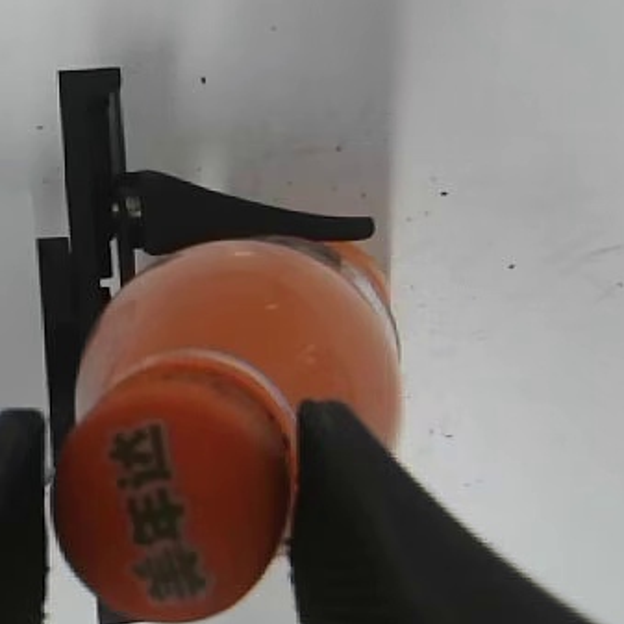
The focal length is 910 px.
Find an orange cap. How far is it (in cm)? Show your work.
Position in the image: (173, 473)
Edge pixels: (87, 583), (266, 403)
Size in the image = √((266 - 87)² + (583 - 403)²) = 254 px
Real size ≈ 3.0 cm
Depth = focal length × real size / size in the image = 910 × 3.0 / 254 = 10.7 cm
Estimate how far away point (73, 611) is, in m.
0.378
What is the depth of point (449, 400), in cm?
33.8
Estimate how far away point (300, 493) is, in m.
0.110
